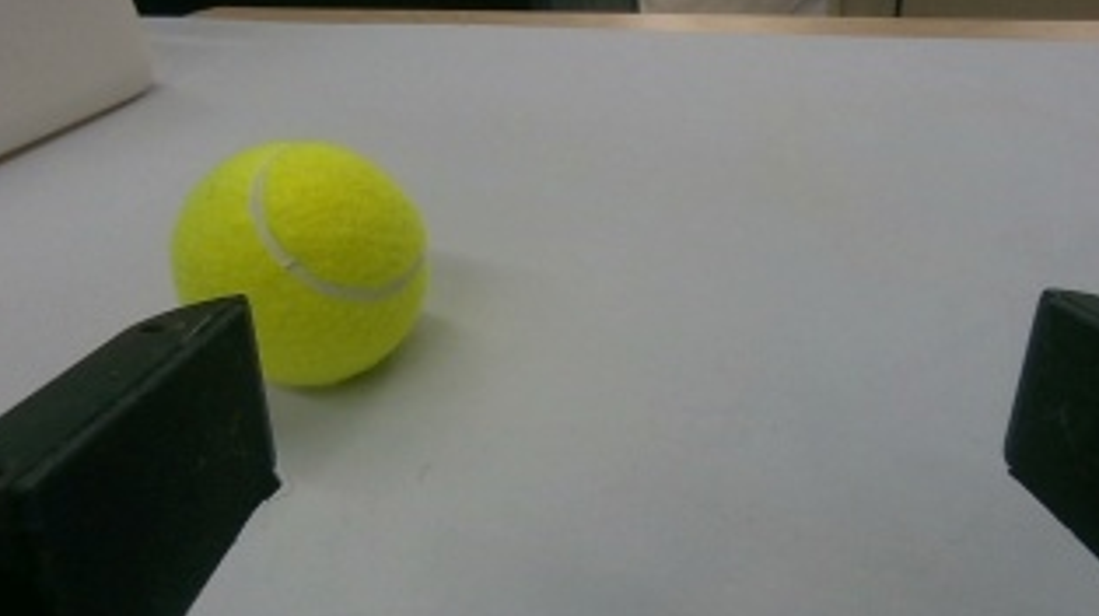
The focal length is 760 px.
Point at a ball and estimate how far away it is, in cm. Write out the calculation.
Pixel: (302, 264)
Edge pixels: (210, 173), (401, 342)
Span in the image = sqrt((401 - 210)^2 + (342 - 173)^2) = 255 px
True span ≈ 6.3 cm
Depth = focal length * true span / span in the image = 760 * 6.3 / 255 = 18.8 cm
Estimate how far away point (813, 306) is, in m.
0.216
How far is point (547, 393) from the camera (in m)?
0.203
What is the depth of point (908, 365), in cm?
19.2
